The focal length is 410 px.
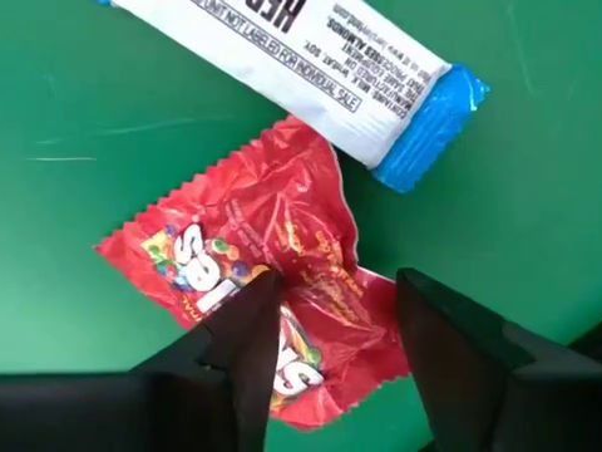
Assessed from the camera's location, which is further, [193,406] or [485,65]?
[485,65]

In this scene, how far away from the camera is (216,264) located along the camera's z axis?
106 millimetres

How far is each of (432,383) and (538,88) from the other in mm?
78

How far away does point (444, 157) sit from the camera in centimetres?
11.0

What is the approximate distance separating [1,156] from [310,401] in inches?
4.17

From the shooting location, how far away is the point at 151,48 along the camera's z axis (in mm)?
96

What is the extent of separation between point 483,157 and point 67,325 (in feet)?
0.435

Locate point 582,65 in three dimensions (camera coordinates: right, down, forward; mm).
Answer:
(71, -40, 103)

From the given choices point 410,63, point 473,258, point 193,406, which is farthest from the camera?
point 473,258

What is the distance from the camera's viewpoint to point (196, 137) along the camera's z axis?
0.342 feet

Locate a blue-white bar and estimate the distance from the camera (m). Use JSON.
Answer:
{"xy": [297, 63], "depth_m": 0.091}

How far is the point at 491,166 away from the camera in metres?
0.112

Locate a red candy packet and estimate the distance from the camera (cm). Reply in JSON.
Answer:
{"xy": [260, 263], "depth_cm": 10.3}

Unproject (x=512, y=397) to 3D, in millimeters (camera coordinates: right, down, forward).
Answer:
(30, 24, 57)

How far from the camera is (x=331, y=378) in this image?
111 mm

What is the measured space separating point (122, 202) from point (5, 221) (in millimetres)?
33

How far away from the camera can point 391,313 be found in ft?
0.345

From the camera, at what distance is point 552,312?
131mm

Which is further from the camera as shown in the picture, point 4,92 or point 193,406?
point 4,92
